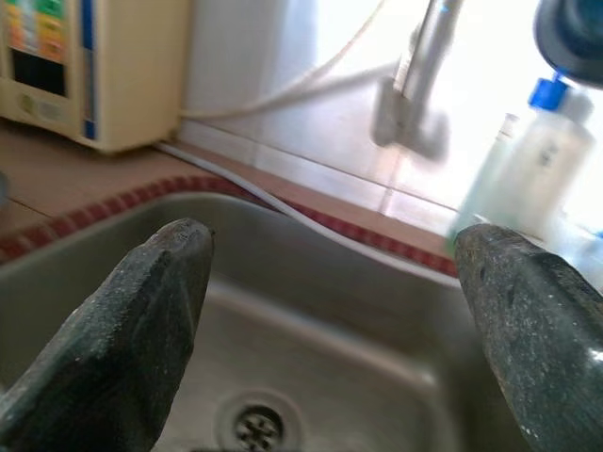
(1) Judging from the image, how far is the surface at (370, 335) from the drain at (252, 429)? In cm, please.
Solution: 17.0
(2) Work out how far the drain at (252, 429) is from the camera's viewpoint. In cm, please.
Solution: 37.5
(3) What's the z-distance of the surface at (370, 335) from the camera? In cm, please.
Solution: 45.5
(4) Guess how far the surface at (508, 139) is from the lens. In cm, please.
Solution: 37.8
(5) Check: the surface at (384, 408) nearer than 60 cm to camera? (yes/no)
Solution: Yes
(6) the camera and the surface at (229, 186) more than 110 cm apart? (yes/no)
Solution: No
